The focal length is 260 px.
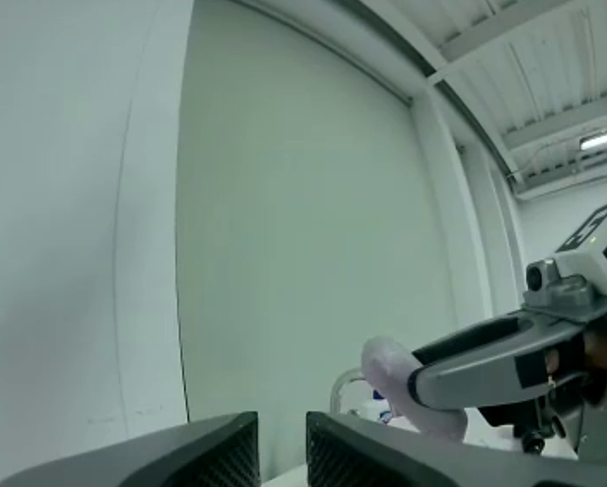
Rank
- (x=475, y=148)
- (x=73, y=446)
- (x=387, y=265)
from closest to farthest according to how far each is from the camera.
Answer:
(x=73, y=446) → (x=387, y=265) → (x=475, y=148)

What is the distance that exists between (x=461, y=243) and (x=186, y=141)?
161.3cm

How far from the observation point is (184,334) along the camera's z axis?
0.517 metres

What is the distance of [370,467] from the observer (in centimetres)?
5.4

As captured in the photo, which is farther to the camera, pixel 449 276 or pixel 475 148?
pixel 475 148

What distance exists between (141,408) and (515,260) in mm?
3713

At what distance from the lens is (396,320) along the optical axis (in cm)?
102.3

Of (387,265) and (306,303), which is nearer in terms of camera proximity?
(306,303)

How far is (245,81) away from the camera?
0.873 metres

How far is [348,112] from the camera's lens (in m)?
1.247

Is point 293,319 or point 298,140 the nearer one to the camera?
point 293,319

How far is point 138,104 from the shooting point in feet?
1.442

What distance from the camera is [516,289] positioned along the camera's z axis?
2172mm

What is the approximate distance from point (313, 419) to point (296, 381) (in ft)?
2.094

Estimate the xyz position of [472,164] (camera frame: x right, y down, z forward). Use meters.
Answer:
(1.766, -0.877, 2.522)

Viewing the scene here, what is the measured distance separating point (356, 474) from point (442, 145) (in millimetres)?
2064

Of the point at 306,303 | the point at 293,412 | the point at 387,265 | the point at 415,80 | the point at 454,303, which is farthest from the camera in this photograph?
the point at 415,80

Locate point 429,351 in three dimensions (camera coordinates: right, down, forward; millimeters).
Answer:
(96, 79, 175)

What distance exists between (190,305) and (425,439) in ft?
1.883

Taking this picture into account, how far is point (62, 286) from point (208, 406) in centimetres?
40.2

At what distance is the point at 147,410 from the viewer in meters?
0.298

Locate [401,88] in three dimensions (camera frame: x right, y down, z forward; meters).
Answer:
(0.717, -1.148, 1.779)

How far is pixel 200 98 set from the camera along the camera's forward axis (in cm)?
73.4
